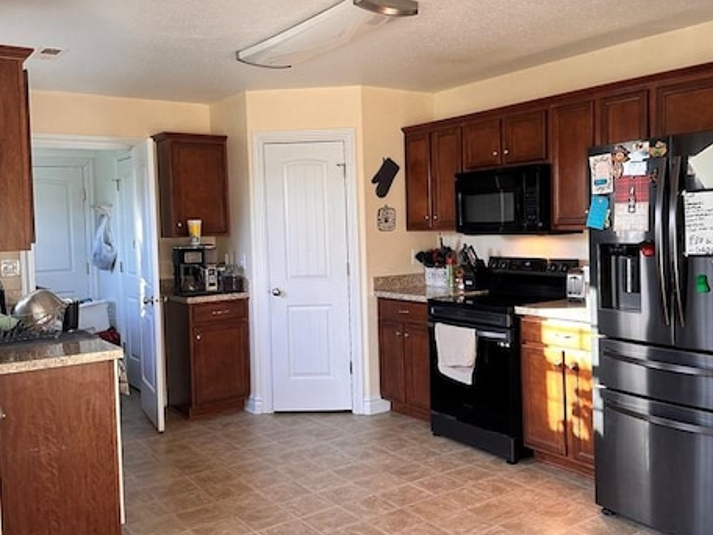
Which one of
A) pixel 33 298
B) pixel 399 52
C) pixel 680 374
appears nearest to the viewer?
pixel 680 374

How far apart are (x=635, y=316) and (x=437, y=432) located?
75.0 inches

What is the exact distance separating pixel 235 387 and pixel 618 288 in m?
3.17

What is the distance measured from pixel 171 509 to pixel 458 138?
2.96 meters

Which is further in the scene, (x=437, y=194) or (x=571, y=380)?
(x=437, y=194)

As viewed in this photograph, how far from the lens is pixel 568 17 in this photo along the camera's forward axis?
3537 millimetres

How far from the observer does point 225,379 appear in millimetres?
5379

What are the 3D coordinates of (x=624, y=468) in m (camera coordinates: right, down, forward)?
(1.22, 0.92, 3.20)

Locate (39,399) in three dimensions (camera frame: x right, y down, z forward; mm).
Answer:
(-1255, 524, 2898)

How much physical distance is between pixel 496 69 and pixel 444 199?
38.2 inches

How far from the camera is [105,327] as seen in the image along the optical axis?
7.11 meters

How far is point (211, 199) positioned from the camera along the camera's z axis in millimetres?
5551

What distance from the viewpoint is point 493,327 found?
13.5 ft

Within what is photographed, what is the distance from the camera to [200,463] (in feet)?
14.2

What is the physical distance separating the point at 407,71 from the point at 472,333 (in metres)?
1.82

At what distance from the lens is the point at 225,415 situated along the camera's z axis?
5404 millimetres

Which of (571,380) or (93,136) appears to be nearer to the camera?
(571,380)

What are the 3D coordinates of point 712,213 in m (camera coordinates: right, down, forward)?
(1.42, -0.22, 2.77)

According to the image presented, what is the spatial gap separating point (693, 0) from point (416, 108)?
251 cm

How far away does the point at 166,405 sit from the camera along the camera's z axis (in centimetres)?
566

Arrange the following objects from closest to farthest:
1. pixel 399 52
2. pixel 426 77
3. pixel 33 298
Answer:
pixel 33 298
pixel 399 52
pixel 426 77

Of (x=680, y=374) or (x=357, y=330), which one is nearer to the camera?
(x=680, y=374)

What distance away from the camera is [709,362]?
111 inches
